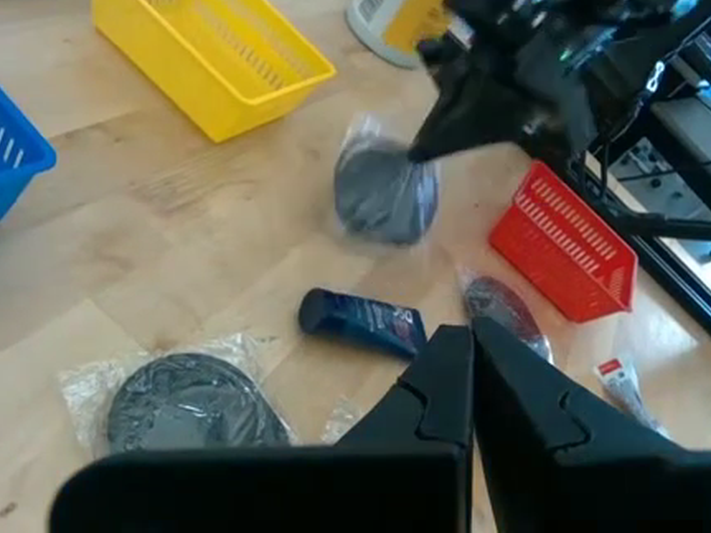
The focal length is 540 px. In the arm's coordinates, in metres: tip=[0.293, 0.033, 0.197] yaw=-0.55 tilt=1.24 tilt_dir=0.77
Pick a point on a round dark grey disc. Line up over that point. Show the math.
Round dark grey disc: pixel (190, 403)
Where the gripper would land: below the picture
Offset right in the picture ≈ -0.009 m
Offset up in the picture ≈ 0.068 m
Picture right, in the arm's axes = (cos(yaw), sin(yaw)) = (cos(-0.55), sin(-0.55)) = (0.853, -0.523)
Picture up, in the arm's axes = (-sin(yaw), cos(yaw)) = (0.523, 0.853)
Move = offset right × picture right + offset up × picture up = -0.009 × (0.853, -0.523) + 0.068 × (0.523, 0.853) = (0.028, 0.063) m
Goal = tip + move = (0.293, 0.033) + (0.028, 0.063) = (0.321, 0.096) m
Length of the move = √(0.028² + 0.063²) = 0.069 m
Lined up before moving (within 0.02 m)? 0.069 ≥ 0.02, so no
